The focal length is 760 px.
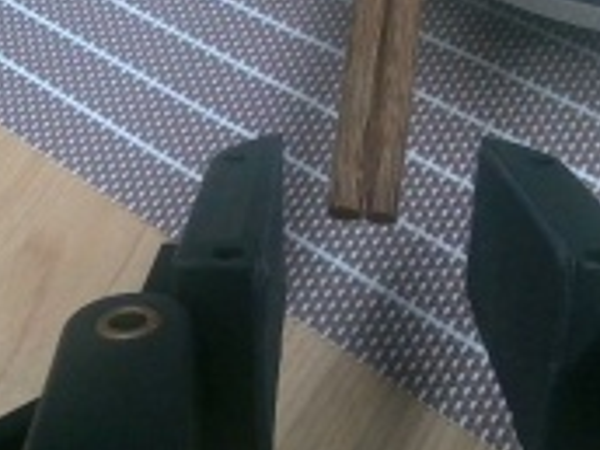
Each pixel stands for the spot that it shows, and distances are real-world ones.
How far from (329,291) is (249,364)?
2.26 inches

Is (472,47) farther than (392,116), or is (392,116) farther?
(472,47)

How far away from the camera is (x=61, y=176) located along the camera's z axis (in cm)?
15.1

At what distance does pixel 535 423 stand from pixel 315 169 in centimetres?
7.3

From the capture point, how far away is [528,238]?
83 millimetres

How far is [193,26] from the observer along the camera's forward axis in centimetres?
16.2

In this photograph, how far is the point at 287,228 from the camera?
14.0 centimetres

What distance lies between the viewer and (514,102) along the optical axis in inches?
5.70

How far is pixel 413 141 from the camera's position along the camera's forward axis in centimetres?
14.4

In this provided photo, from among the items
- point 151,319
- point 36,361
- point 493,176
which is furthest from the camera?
point 36,361

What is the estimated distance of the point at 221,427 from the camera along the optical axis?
0.080 metres

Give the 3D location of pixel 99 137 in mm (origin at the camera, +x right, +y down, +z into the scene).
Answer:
(-41, -18, 153)

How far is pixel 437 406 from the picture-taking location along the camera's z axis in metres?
0.124

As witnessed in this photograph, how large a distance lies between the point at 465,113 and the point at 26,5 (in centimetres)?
10.2

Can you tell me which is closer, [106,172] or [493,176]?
[493,176]

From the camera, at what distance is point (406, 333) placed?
12.9cm

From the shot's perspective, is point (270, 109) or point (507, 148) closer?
point (507, 148)

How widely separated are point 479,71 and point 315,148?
0.036 metres

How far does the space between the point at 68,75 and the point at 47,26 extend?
0.051 feet

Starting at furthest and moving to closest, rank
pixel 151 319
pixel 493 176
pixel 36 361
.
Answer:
pixel 36 361 → pixel 493 176 → pixel 151 319

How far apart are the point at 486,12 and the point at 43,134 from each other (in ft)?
0.311

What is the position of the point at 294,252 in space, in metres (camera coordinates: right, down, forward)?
(-0.001, 0.005, 0.138)

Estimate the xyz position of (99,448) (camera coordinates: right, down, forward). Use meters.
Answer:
(-0.015, 0.016, 0.057)
